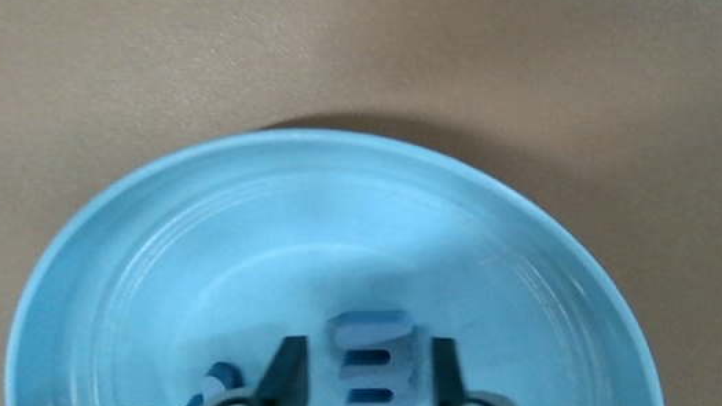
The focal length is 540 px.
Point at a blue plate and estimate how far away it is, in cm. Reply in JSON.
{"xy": [226, 248], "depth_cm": 16.9}
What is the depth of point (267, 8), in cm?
15.5
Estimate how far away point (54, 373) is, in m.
0.171
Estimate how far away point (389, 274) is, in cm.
16.8
